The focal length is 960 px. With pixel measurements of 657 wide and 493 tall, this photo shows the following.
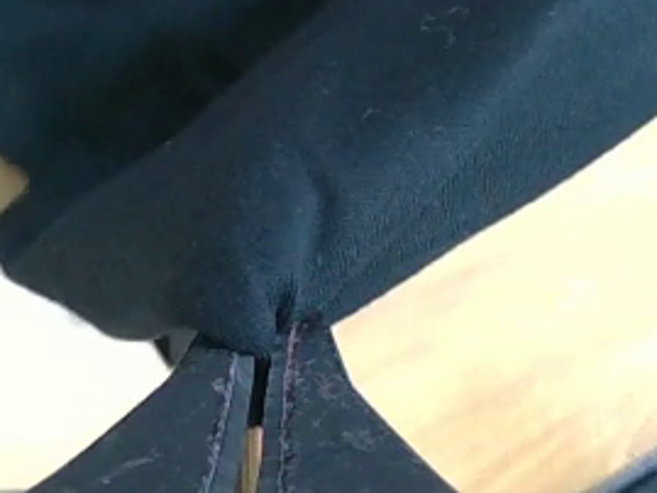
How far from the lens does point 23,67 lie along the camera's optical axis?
253 millimetres

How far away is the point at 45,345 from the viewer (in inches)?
11.12

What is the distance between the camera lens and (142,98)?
27.7 cm

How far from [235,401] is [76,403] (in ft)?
0.677

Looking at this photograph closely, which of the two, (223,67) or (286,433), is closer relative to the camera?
(286,433)

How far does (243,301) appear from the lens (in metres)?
0.131

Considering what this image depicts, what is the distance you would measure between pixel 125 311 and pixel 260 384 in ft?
0.182

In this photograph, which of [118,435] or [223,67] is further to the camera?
[223,67]

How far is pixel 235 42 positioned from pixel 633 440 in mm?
329

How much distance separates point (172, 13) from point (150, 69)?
0.018 metres

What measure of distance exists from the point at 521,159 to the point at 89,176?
0.134m

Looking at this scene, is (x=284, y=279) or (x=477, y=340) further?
(x=477, y=340)

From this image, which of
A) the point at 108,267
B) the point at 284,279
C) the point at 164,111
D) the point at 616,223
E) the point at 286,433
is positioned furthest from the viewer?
the point at 616,223

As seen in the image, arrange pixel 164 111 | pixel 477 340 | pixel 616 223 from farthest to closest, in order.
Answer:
1. pixel 616 223
2. pixel 477 340
3. pixel 164 111

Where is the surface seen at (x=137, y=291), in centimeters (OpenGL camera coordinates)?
(-3.0, -0.7, -15.1)

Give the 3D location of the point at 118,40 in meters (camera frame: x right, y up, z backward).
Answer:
(-0.060, 0.059, -0.270)

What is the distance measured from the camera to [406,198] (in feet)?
0.533

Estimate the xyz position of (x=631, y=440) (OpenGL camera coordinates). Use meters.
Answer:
(0.158, -0.101, -0.505)

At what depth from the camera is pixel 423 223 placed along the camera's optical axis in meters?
0.167

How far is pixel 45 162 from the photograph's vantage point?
10.34 inches

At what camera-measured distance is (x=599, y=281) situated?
0.459 m

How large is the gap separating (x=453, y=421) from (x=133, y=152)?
0.202 meters

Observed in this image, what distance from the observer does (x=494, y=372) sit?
1.381ft
